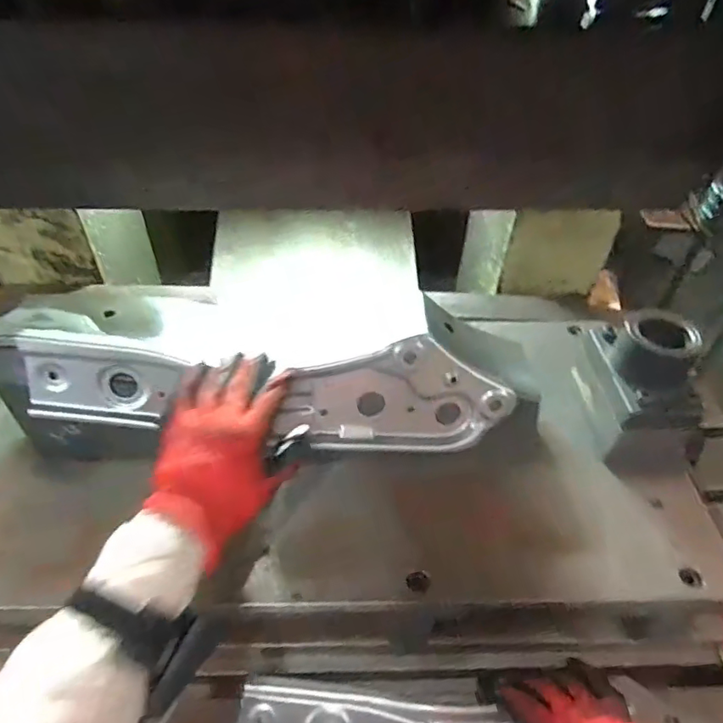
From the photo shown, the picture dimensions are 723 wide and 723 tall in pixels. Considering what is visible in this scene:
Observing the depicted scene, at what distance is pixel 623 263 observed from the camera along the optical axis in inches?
90.80

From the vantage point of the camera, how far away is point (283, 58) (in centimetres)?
34.5

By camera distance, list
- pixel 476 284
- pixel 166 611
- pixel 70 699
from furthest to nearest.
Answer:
pixel 476 284 > pixel 166 611 > pixel 70 699

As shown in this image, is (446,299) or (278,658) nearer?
(278,658)

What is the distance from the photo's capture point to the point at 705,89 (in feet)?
1.042

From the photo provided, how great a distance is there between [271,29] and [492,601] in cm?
46.7

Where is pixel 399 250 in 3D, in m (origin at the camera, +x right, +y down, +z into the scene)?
(0.083, -0.236, 1.260)

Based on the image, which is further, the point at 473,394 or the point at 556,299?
the point at 556,299

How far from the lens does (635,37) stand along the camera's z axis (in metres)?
0.313

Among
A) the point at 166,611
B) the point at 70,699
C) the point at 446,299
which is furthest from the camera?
the point at 446,299

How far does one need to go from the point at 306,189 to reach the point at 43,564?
41.1 centimetres

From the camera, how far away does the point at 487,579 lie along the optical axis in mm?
482

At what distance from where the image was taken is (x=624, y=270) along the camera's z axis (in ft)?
7.613

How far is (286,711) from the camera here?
43.0cm

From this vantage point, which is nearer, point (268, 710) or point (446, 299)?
point (268, 710)

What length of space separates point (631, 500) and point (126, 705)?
48.3 cm

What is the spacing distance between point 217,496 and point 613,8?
0.350 metres

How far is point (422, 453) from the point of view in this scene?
51.9cm

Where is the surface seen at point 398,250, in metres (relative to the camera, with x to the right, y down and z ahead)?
(0.081, -0.236, 1.261)

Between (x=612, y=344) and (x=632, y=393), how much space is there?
2.72 inches

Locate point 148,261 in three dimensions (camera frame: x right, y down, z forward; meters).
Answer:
(-0.449, -0.197, 1.153)

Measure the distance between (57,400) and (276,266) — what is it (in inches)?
30.66

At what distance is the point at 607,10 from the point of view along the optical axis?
1.011 ft
